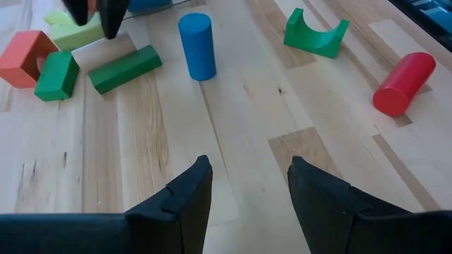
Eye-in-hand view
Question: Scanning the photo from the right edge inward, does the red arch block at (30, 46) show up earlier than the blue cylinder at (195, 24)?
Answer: no

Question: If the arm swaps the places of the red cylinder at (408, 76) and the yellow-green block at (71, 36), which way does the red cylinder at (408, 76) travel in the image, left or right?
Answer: left

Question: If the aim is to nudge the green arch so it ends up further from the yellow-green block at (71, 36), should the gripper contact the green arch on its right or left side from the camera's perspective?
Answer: left

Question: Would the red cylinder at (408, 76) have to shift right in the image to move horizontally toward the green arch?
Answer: no

